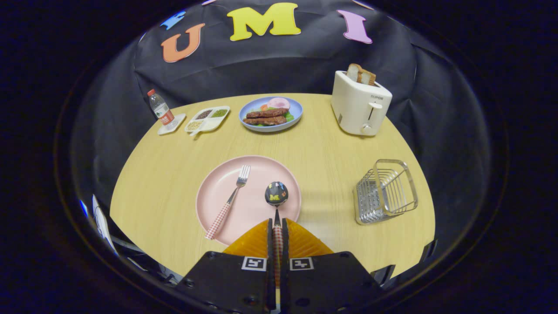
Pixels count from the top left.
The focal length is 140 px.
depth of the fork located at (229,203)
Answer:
24.4 cm
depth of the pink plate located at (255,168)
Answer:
30.9 cm
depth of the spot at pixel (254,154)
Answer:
35.0 cm
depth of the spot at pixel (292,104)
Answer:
46.6 cm
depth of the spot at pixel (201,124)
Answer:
42.9 cm
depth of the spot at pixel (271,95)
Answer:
57.0 cm
